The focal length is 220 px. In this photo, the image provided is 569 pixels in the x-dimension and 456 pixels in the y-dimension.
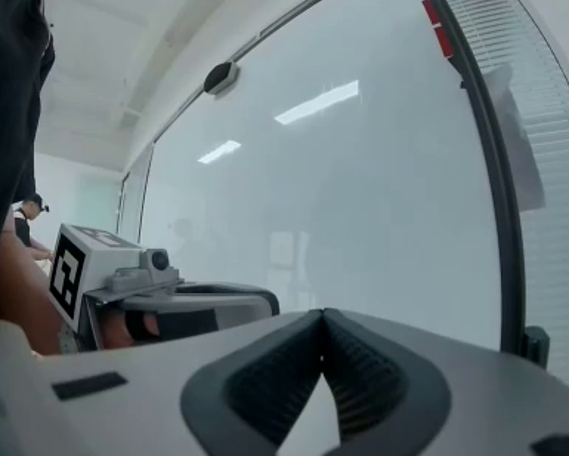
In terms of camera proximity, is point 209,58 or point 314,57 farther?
point 209,58

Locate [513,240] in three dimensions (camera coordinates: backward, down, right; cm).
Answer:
(-13.0, 1.7, 19.0)

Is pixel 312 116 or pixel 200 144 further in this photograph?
pixel 200 144

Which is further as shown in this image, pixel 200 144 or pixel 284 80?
pixel 200 144

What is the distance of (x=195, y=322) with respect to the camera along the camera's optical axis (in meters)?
0.150

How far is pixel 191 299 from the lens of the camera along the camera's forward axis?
150 mm

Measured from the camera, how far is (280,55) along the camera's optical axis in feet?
1.245

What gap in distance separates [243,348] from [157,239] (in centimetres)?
81.6

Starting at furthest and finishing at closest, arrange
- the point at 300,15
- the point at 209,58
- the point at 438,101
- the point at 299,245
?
the point at 209,58 > the point at 300,15 > the point at 299,245 > the point at 438,101

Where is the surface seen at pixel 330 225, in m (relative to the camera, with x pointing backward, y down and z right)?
(-0.269, -0.002, 0.056)

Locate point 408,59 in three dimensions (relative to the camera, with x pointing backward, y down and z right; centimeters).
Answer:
(-20.1, -20.6, 14.8)

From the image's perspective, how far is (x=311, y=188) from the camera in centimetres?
29.5

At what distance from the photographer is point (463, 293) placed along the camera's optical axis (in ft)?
0.530

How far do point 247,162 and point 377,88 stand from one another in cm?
25.9

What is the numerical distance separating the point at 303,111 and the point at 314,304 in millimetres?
280

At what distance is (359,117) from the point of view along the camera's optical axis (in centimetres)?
24.8

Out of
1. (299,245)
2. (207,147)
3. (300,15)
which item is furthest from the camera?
(207,147)

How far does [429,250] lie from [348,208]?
104 millimetres

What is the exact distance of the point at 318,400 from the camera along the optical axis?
0.258m

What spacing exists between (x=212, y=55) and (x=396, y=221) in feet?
6.679

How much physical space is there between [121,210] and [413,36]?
4788 millimetres

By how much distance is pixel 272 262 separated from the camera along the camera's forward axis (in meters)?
0.335

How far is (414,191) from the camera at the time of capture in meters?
0.199
